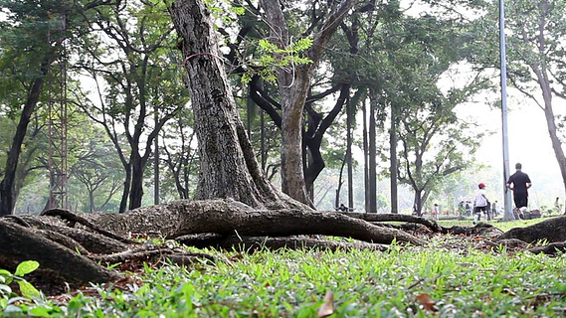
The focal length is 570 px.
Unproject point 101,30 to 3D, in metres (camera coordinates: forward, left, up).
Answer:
(21.87, 6.98, 4.97)

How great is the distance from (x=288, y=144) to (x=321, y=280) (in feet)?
33.6

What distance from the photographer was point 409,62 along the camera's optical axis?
2182 centimetres

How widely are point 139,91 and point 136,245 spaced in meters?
19.5

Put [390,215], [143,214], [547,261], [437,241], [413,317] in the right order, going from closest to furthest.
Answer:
[413,317] < [547,261] < [143,214] < [437,241] < [390,215]

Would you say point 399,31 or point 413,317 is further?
point 399,31

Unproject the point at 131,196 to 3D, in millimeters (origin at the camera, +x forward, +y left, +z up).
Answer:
(21658, 5773, -1425)

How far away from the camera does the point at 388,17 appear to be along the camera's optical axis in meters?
20.0

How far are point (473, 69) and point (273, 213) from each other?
23.2m

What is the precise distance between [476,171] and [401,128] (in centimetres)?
914

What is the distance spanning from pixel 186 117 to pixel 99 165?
12458 mm

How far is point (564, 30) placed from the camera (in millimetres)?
22212

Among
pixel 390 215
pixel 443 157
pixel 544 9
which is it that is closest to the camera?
pixel 390 215

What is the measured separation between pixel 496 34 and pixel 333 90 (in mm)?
6747

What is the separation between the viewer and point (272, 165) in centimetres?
3156

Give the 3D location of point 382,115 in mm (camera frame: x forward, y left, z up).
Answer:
(25395, -4438, 1930)

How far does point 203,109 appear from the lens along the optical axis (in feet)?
23.9

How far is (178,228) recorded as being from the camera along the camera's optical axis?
5.48 meters

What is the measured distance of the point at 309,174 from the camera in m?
21.3

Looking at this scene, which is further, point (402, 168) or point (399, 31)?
point (402, 168)

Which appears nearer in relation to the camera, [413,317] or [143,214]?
[413,317]

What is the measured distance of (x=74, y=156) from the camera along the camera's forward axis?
33497 mm

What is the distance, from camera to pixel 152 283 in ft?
10.3
